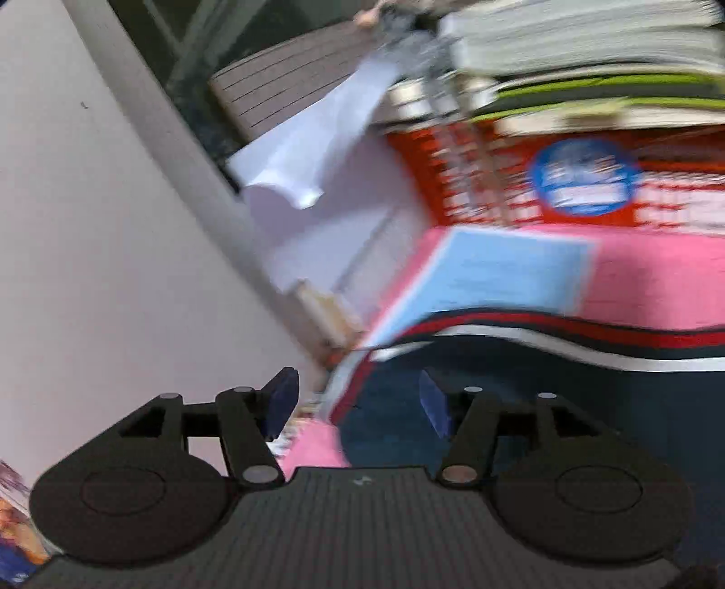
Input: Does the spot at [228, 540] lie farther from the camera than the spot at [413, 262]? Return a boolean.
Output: false
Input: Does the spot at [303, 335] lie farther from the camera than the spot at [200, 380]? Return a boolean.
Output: true
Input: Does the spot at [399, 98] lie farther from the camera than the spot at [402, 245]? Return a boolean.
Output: false
